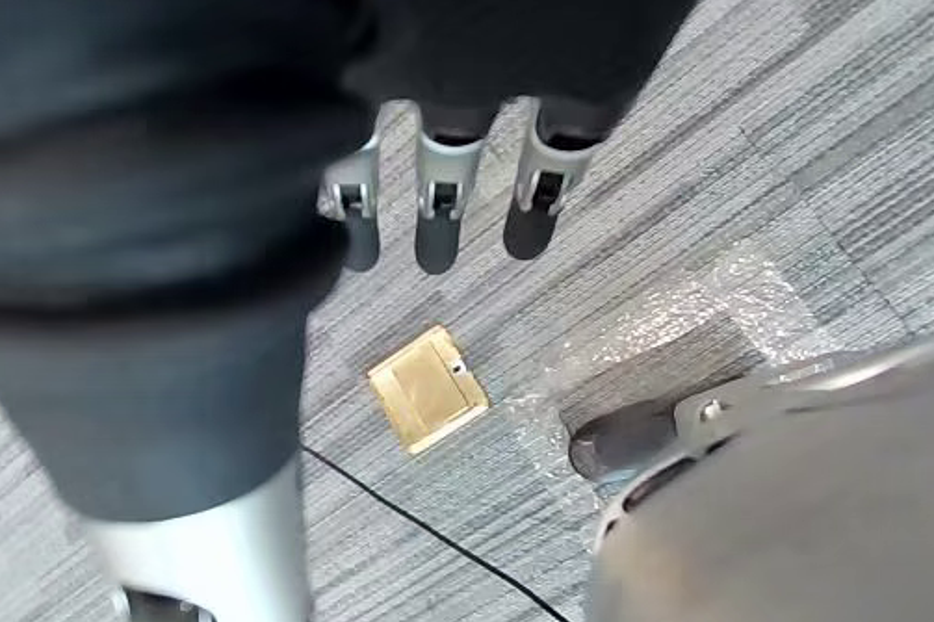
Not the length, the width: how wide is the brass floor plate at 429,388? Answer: approx. 116 millimetres
